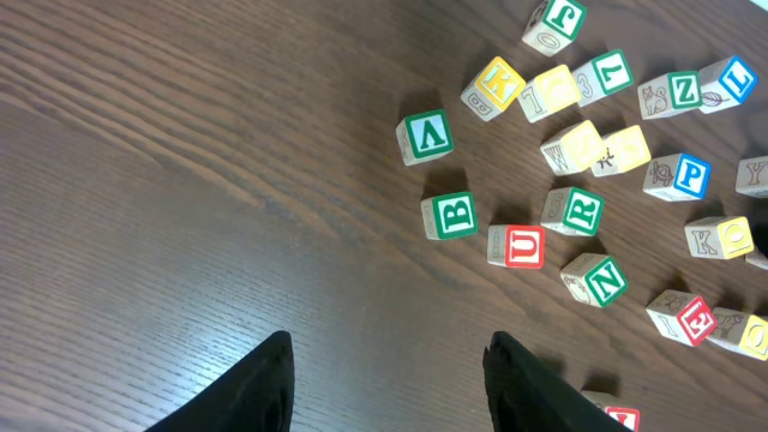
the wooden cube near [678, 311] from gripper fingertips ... 31cm
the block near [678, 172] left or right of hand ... Right
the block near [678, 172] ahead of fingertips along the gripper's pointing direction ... 22cm
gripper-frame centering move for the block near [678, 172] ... Right by 23cm, down by 3cm
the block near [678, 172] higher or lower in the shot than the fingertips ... Higher
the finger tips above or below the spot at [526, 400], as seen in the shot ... Above
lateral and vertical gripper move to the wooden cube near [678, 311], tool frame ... Right by 23cm, down by 13cm
